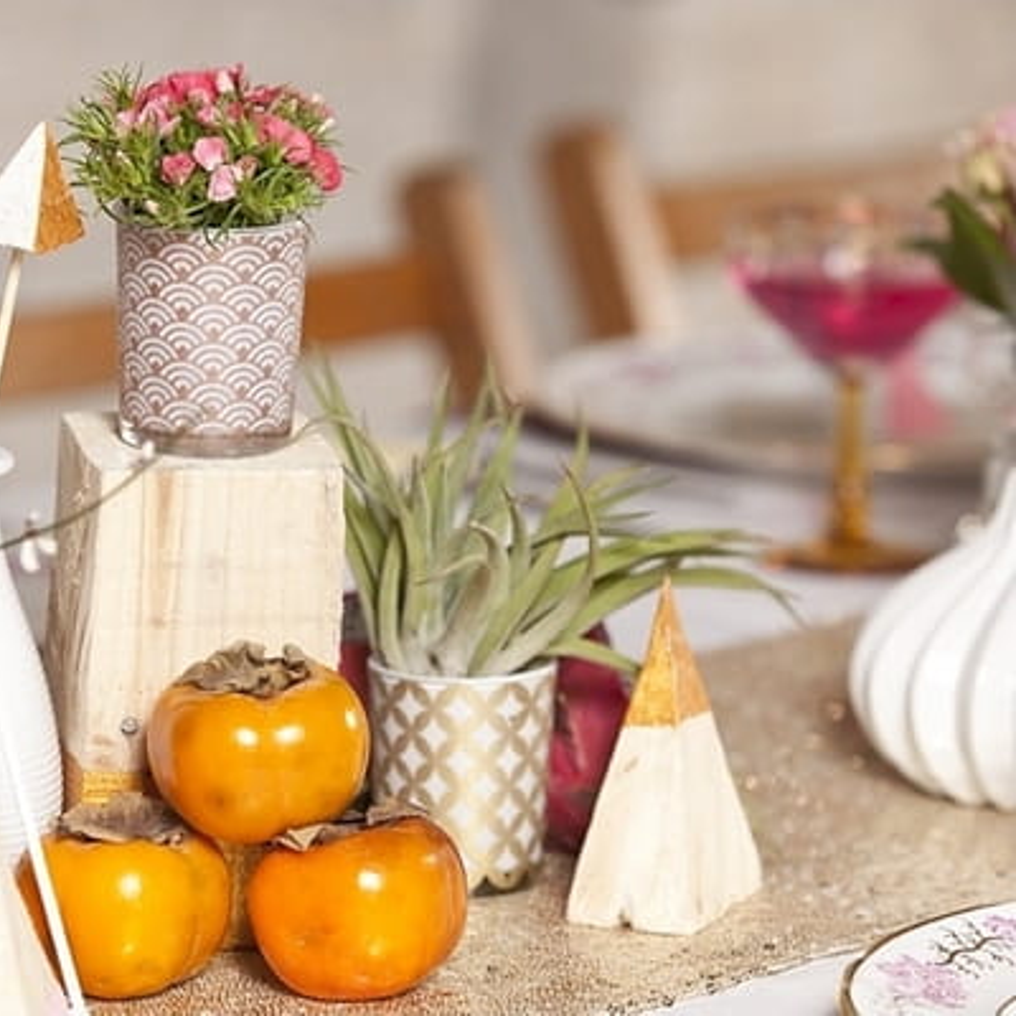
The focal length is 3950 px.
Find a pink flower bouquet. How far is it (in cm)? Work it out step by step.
Pixel: (204, 151)
Edges: (64, 140), (336, 158)
Apparent size = sqrt((336 - 64)^2 + (158 - 140)^2) = 273 px
Physical size ≈ 8.8 cm
Distance from the camera = focal length * physical size / apparent size = 3950 * 8.8 / 273 = 127.3 cm
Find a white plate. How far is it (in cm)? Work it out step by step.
Pixel: (778, 405)
Edges: (539, 400), (991, 410)
Apparent size = sqrt((991 - 539)^2 + (410 - 400)^2) = 452 px
Physical size ≈ 24.1 cm
Distance from the camera = focal length * physical size / apparent size = 3950 * 24.1 / 452 = 210.6 cm
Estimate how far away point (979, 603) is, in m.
1.46
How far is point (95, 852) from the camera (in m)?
1.25
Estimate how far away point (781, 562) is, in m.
1.82
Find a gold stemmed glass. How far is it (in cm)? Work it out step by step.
Pixel: (844, 334)
Edges: (834, 201), (859, 570)
Apparent size = sqrt((859 - 834)^2 + (570 - 201)^2) = 370 px
Physical size ≈ 17.9 cm
Distance from the camera = focal length * physical size / apparent size = 3950 * 17.9 / 370 = 191.1 cm
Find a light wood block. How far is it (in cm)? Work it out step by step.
Pixel: (176, 582)
Edges: (59, 735), (313, 430)
Apparent size = sqrt((313 - 59)^2 + (735 - 430)^2) = 397 px
Physical size ≈ 13.1 cm
Distance from the camera = focal length * physical size / apparent size = 3950 * 13.1 / 397 = 130.3 cm
